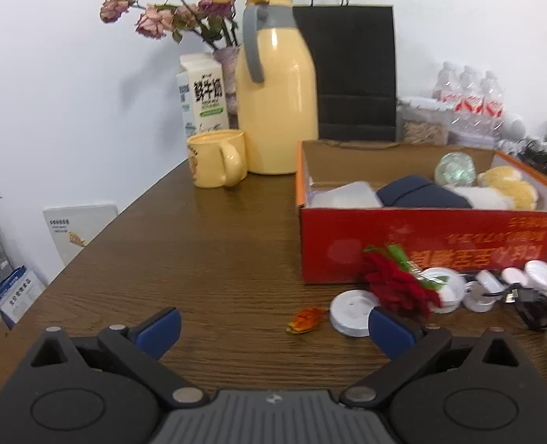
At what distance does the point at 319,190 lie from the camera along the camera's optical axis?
1.374 ft

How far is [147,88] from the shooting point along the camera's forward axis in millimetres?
701

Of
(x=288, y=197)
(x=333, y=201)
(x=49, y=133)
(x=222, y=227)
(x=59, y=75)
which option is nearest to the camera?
(x=333, y=201)

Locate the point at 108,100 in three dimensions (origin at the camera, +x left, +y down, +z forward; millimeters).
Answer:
(490, -367, 726)

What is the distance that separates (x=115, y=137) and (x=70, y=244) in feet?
1.76

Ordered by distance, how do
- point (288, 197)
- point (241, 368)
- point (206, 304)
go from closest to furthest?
point (241, 368) → point (206, 304) → point (288, 197)

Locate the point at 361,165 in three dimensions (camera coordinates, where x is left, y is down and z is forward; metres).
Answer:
(-0.128, -0.084, 0.414)

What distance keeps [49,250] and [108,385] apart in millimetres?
1393

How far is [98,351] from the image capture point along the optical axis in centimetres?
7.8

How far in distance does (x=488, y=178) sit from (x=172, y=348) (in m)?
0.37

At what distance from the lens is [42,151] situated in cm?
82.6

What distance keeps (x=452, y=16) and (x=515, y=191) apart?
22.96 inches

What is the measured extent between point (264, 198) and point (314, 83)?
0.23m

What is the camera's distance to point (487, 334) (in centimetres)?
7.5

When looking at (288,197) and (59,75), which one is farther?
(59,75)

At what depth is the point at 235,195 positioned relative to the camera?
0.43 meters

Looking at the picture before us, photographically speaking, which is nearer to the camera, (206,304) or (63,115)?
(206,304)

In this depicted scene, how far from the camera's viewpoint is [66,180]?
34.24 inches

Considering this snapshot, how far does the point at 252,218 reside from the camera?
0.36 m

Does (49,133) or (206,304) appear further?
(49,133)

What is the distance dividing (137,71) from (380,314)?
839mm

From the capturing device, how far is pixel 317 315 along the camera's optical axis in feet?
0.65

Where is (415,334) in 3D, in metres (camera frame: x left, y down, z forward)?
(-0.052, 0.041, 0.094)
